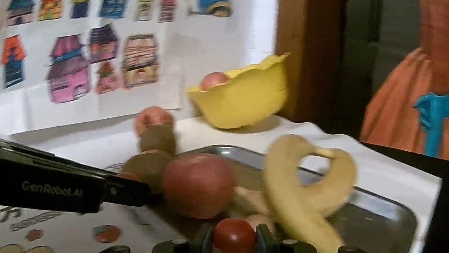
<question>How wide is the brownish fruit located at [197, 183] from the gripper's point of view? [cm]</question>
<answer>6.7</answer>
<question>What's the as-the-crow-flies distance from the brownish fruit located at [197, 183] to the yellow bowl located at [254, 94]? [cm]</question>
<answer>25.8</answer>
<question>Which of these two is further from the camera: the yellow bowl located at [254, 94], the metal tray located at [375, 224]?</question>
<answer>yellow bowl</answer>
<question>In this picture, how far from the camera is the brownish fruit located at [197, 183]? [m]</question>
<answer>0.235</answer>
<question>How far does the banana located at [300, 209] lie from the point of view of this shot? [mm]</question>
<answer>212</answer>
